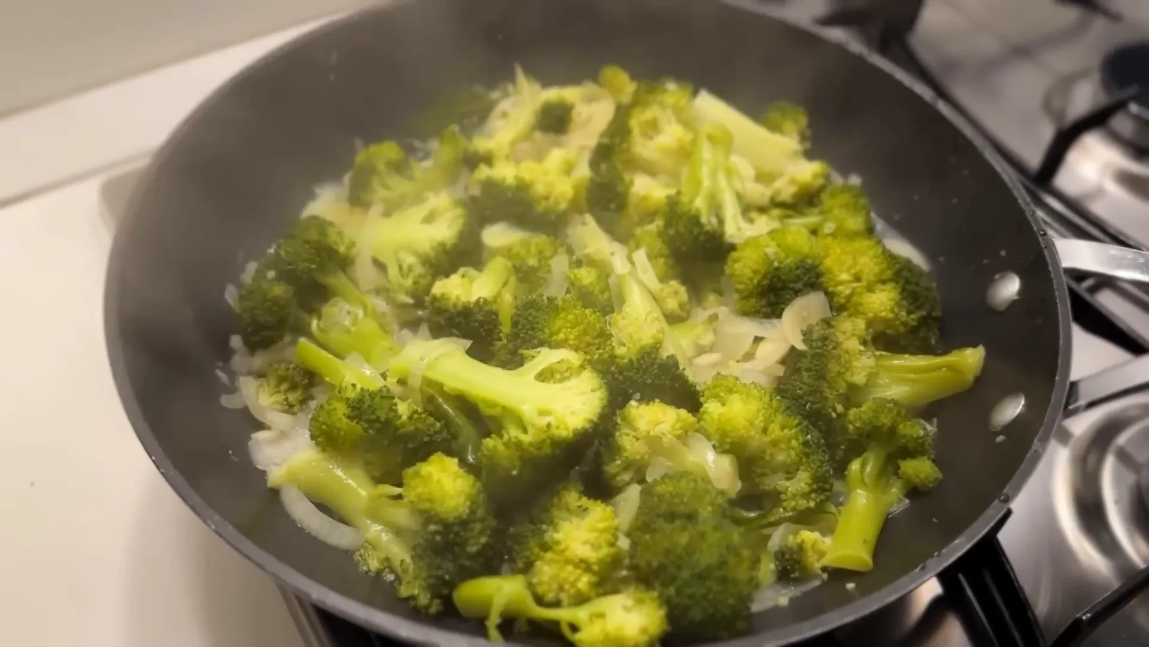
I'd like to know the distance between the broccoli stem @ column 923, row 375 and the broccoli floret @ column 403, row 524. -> It's about 17 cm.
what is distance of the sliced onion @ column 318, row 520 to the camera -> Maybe 40 cm.
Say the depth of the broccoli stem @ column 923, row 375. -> I'd estimate 43 cm.
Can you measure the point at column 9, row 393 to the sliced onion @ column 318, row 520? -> Around 12 cm, point to point.
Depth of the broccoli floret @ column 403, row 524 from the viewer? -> The camera is 39 cm from the broccoli floret @ column 403, row 524.
